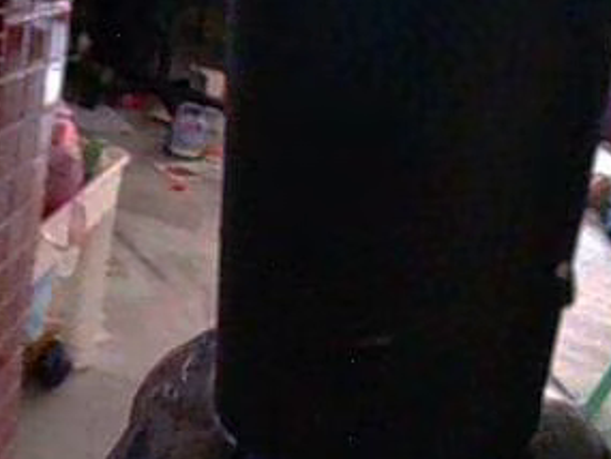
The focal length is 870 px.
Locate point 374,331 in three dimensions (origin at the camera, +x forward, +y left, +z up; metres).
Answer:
(0.057, -0.005, -0.007)

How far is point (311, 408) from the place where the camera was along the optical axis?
60 millimetres

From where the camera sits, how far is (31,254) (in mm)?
923

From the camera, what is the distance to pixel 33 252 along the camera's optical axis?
929 millimetres

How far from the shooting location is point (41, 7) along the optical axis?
0.780 meters

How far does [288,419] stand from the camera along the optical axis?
0.199 ft

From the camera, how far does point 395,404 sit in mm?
59

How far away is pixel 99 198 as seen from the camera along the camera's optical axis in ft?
4.268

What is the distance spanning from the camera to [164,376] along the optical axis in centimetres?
7.8

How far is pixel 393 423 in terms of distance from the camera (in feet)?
0.194

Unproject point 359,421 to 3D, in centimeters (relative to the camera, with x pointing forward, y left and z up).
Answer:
(5.9, -0.4, -1.3)
